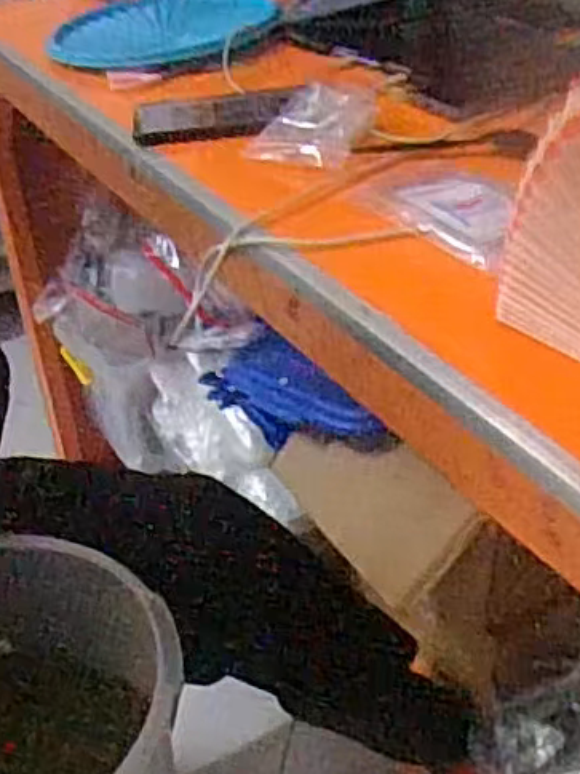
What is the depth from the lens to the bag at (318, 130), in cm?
79.9
